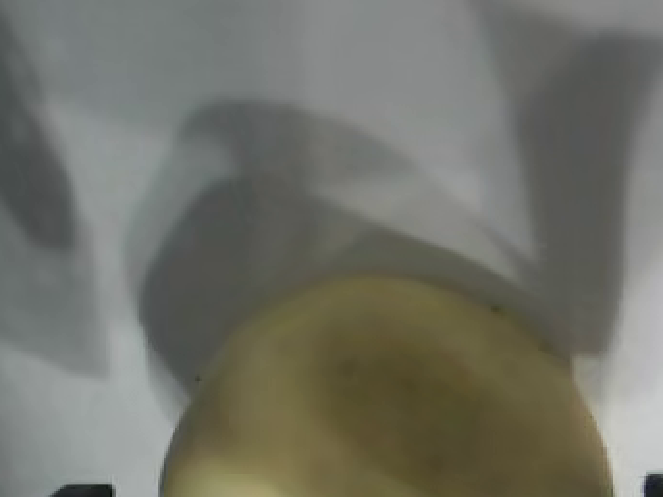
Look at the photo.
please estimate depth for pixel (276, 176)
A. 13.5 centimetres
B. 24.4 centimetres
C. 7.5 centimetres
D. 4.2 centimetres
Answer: A.
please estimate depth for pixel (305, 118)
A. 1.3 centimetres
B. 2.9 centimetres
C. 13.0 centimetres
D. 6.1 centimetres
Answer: C.
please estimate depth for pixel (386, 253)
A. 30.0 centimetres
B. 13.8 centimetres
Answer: B.
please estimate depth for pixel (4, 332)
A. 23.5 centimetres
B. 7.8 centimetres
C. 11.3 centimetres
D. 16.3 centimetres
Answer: D.
